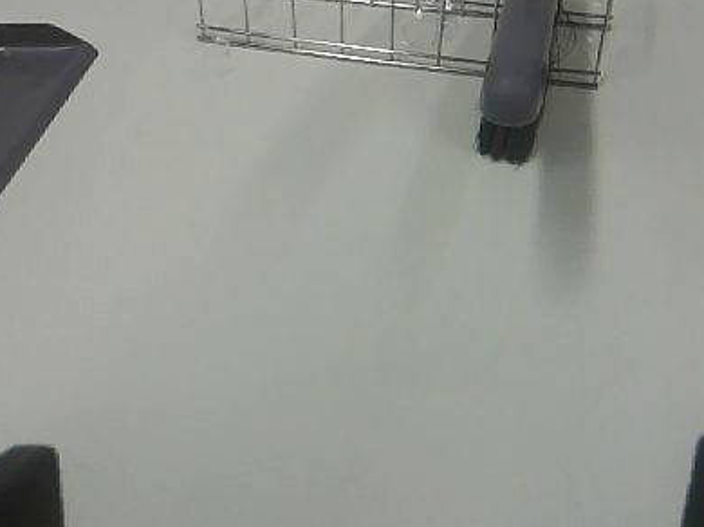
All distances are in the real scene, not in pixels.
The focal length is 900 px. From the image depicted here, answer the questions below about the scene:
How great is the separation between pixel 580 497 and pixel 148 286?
25.2 centimetres

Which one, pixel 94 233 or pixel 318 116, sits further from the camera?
pixel 318 116

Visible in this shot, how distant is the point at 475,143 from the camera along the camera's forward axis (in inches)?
23.27

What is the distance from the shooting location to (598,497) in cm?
40.1

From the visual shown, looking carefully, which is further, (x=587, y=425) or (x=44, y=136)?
(x=44, y=136)

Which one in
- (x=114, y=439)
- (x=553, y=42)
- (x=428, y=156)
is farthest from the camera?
(x=553, y=42)

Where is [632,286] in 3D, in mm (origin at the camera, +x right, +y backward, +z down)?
(155, -496, 12)

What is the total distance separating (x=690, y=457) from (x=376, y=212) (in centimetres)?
22.5

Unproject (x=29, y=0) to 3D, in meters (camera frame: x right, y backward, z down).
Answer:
(-0.253, -0.723, -0.207)

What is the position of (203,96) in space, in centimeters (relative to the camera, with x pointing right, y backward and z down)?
(-10.3, -63.1, -11.6)

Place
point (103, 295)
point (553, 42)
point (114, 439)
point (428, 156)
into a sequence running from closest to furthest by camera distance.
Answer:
point (114, 439) → point (103, 295) → point (428, 156) → point (553, 42)

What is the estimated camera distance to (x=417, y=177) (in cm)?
56.6

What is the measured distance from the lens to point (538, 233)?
0.528 metres

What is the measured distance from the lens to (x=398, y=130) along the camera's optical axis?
0.602 metres

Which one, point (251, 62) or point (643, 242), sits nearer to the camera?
point (643, 242)

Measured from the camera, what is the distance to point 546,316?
48.0cm

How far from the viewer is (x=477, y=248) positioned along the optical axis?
0.518 meters

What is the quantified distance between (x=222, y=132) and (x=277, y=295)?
0.156 meters

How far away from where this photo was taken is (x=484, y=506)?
0.399 metres

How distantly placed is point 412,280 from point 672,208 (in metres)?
0.170

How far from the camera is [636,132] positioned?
0.598 metres

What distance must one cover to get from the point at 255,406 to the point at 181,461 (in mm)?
44

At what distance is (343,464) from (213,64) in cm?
35.5
